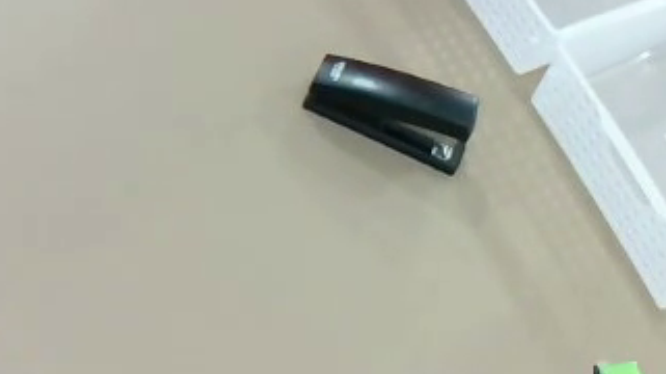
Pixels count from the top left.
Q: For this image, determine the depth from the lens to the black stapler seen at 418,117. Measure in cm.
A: 49.6 cm.
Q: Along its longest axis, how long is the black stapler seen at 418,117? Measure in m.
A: 0.110 m.
